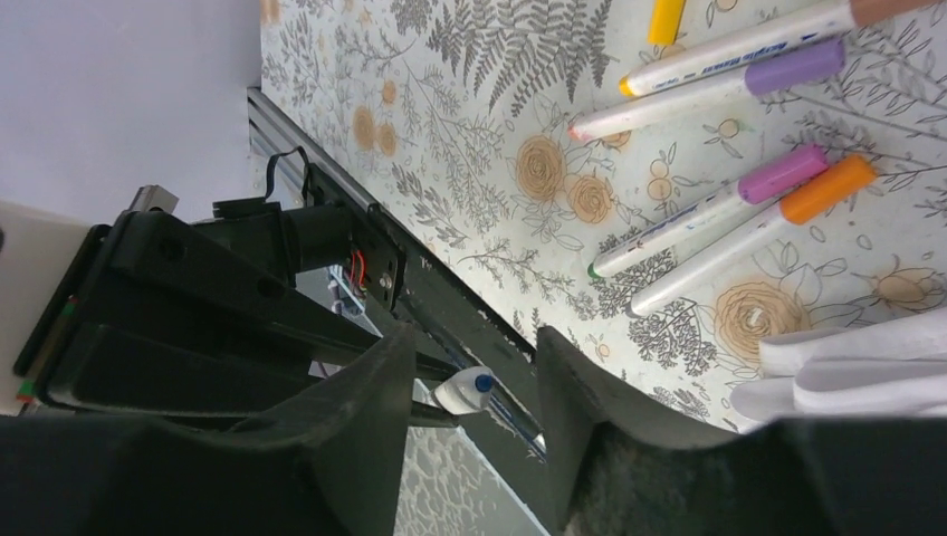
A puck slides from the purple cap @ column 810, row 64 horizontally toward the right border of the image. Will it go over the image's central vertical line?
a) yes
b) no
b

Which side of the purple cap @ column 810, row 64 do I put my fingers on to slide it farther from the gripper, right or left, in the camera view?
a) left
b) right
a

